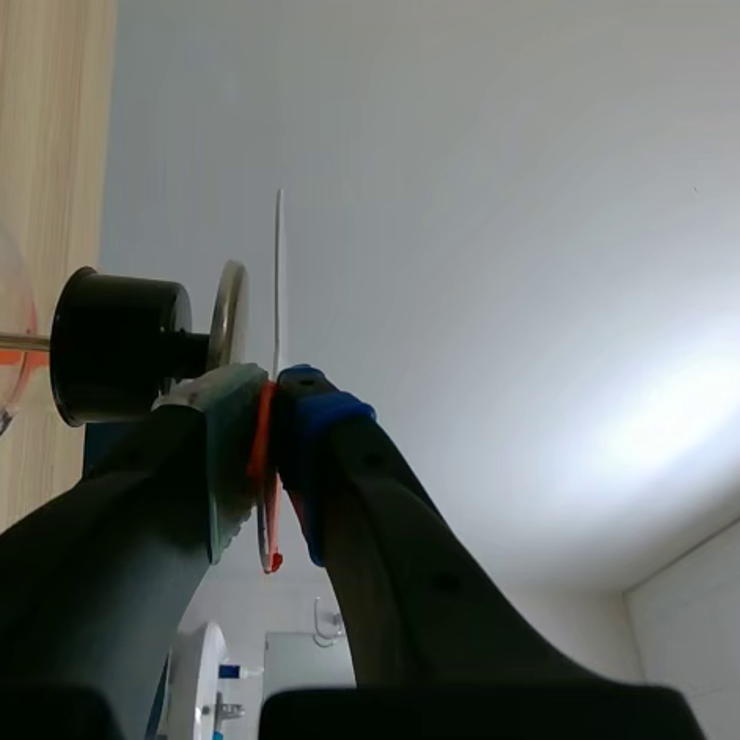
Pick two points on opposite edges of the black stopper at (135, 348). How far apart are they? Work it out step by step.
True size ~ 3.5 cm
Edges: (51, 348), (208, 348)
Size in the image = 208 - 51 = 157 px
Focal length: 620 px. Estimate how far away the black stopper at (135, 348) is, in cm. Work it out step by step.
Depth = focal length * true size / size in the image = 620 * 3.5 / 157 = 13.8 cm
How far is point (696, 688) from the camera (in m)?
2.280
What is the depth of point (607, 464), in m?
1.888
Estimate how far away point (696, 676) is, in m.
2.285
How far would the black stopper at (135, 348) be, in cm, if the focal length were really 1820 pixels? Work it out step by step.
Depth = focal length * true size / size in the image = 1820 * 3.5 / 157 = 40.6 cm
